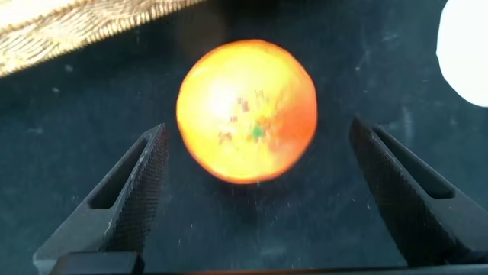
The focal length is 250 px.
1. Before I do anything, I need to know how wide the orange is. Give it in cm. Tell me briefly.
About 6.5 centimetres, judging by the image.
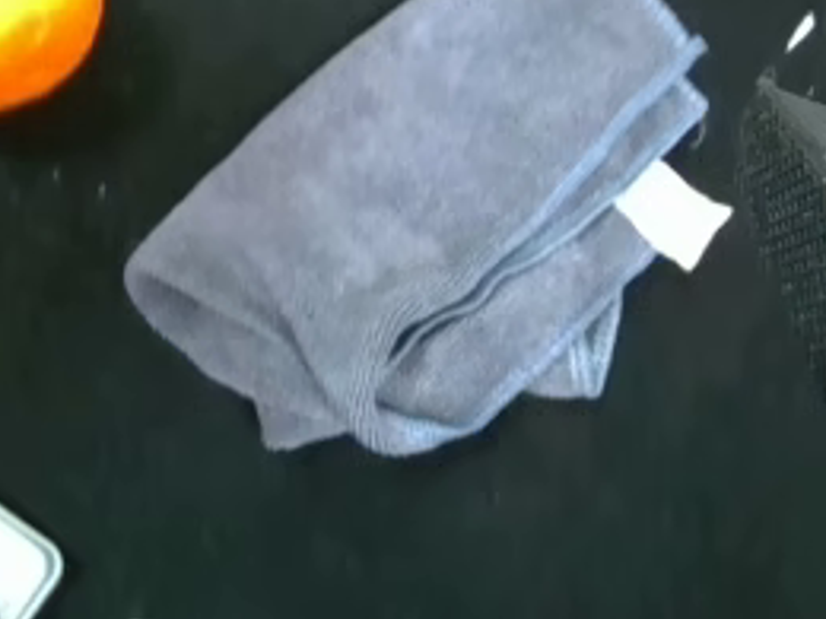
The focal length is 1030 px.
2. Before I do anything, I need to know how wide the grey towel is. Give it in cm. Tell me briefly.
About 11.9 centimetres, judging by the image.
